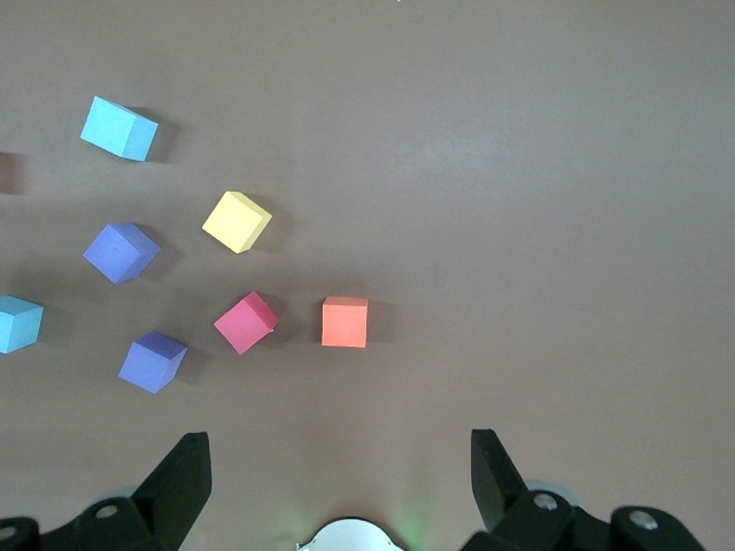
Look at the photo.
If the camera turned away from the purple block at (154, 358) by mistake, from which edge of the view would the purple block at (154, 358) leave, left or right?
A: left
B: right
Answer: A
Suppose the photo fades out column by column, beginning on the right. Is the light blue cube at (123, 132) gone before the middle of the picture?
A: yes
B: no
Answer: B
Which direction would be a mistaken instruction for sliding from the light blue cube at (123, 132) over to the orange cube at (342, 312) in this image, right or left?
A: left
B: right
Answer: A
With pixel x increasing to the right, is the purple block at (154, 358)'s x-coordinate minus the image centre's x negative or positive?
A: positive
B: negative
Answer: B
